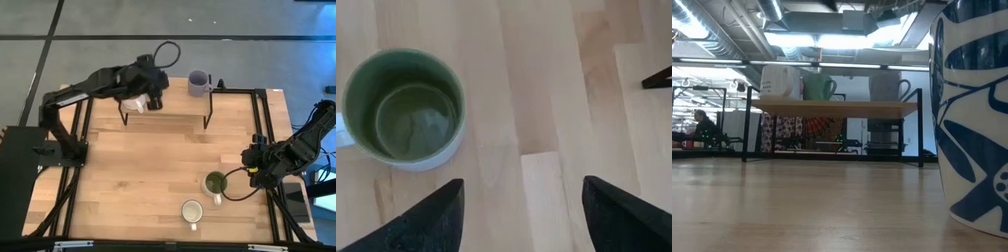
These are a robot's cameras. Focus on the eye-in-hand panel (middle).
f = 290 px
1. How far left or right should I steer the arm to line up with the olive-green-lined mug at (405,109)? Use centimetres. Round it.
From here, 11 centimetres left.
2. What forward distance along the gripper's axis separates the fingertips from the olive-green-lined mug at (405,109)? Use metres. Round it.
Around 0.21 metres forward.
